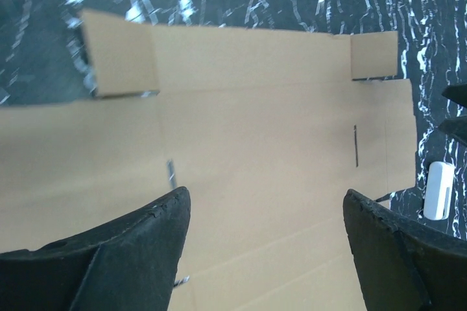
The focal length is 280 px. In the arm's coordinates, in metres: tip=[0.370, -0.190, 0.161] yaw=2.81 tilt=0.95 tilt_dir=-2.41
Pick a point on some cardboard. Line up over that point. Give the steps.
Cardboard: pixel (257, 110)
Spot straight below the gripper: (183, 166)
Error right in the picture ≈ 0.081 m
Error up in the picture ≈ 0.056 m
Picture right, in the arm's axes = (cos(yaw), sin(yaw)) = (cos(2.81), sin(2.81)) = (-0.946, 0.326)
Picture up, in the arm's axes = (-sin(yaw), cos(yaw)) = (-0.326, -0.946)
Move = error right × picture right + error up × picture up = 0.081 × (-0.946, 0.326) + 0.056 × (-0.326, -0.946) = (-0.095, -0.027) m
New position = tip + move = (0.370, -0.190) + (-0.095, -0.027) = (0.275, -0.217) m
Distance to move = √((-0.095)² + (-0.027)²) = 0.099 m
Lined up to begin with (within 0.02 m)? 0.099 ≥ 0.02, so no
